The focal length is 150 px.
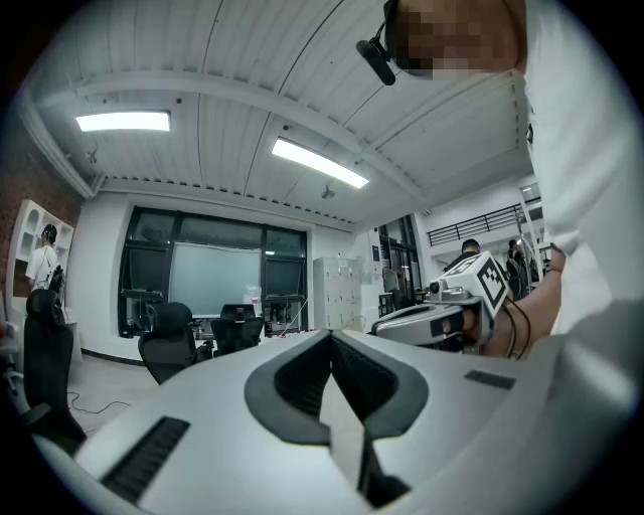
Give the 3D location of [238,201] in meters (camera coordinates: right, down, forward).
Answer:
(-1.540, -0.991, 2.438)

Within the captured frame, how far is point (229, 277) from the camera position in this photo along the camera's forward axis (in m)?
2.520

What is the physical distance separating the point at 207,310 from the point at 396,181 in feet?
12.224

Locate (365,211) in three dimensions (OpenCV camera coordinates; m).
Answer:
(0.932, -1.023, 3.318)

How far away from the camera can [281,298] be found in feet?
9.803

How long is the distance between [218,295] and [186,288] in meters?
0.584

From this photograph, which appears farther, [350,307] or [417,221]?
[417,221]

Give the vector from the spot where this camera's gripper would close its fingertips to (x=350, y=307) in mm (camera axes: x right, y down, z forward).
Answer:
(500, 941, 2762)

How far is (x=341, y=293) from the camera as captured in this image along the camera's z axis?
2.826 metres

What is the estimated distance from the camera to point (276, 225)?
318.8 cm

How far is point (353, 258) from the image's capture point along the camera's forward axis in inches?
151.41

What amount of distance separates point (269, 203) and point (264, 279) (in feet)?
4.834

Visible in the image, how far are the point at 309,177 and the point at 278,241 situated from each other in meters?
1.576

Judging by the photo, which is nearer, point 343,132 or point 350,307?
point 343,132

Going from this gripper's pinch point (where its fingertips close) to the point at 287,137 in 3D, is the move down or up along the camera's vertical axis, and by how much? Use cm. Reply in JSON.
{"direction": "up", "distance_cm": 141.0}

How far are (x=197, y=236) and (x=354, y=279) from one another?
3.199 metres

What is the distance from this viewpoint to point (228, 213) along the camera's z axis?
2490 millimetres

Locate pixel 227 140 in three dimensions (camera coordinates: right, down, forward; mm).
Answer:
(-1134, -1367, 1344)

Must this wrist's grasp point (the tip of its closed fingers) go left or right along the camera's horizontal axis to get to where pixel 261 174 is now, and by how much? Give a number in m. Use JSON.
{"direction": "left", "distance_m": 0.954}

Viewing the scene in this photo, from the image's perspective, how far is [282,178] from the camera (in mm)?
2158

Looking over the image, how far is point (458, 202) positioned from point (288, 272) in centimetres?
884.1

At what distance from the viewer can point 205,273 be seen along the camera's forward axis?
229.2cm

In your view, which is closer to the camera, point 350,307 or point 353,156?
point 353,156

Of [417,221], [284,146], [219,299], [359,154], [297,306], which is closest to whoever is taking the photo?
[284,146]

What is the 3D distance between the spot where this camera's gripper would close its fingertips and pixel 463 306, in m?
0.158

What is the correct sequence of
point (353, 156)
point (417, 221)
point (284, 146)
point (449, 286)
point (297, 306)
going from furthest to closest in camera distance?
point (417, 221), point (297, 306), point (353, 156), point (284, 146), point (449, 286)

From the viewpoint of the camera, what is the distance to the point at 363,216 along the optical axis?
11.774 feet
